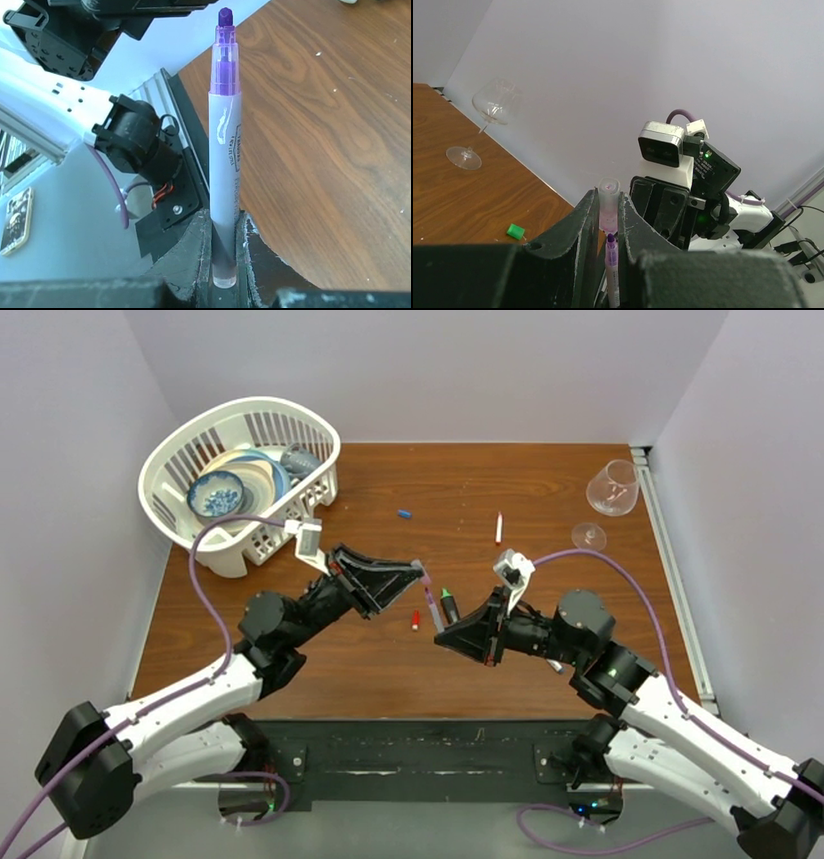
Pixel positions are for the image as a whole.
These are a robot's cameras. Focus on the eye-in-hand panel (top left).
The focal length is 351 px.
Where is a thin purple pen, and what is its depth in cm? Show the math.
Pixel: (224, 154)
Endpoints: (225, 8), (225, 287)
Apparent size = 287 - 8 = 279 px
True size: about 9.6 cm
Distance from the camera = focal length * true size / apparent size = 351 * 9.6 / 279 = 12.1 cm
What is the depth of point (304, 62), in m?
0.54
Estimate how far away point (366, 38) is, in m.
0.50
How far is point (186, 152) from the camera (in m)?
0.57
